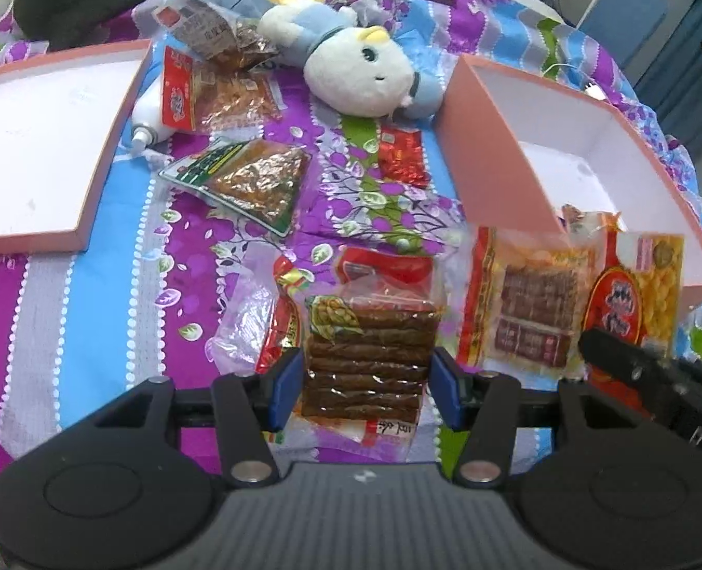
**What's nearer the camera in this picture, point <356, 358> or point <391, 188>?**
point <356, 358>

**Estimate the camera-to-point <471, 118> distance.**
0.395 m

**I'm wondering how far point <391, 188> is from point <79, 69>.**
0.505 m

